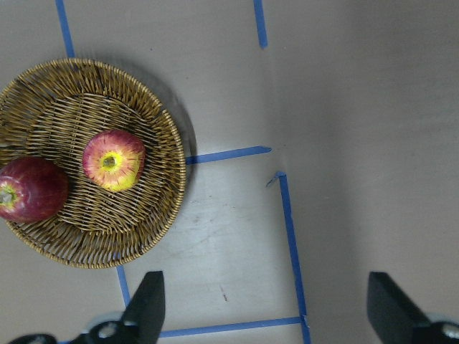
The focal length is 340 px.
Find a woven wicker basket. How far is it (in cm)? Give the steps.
Location: (61, 102)
Opposite edges: (93, 61), (93, 267)
Apparent size = 267 − 61 = 206 px
Physical size ≈ 24.9 cm
Depth = focal length × physical size / apparent size = 340 × 24.9 / 206 = 41.1 cm
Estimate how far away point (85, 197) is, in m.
0.439
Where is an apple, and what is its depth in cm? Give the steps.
Location: (113, 154)
Opposite edges: (86, 145), (140, 172)
Apparent size = √((140 − 86)² + (172 − 145)²) = 60 px
Physical size ≈ 6.4 cm
Depth = focal length × physical size / apparent size = 340 × 6.4 / 60 = 36.3 cm
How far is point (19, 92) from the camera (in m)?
0.400
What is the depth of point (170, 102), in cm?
41.5
